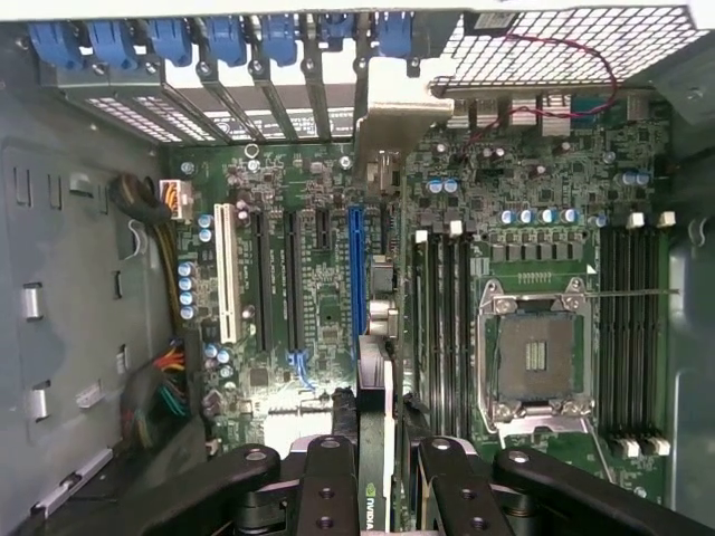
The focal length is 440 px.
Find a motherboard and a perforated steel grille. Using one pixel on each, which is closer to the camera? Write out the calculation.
Motherboard: at (520, 240), depth: about 28.4 cm
Perforated steel grille: at (634, 38), depth: about 18.2 cm
Compare the depths: 18.2 < 28.4
Closer: perforated steel grille
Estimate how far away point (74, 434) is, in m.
0.184
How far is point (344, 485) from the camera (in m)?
0.087
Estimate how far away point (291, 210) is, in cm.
28.0
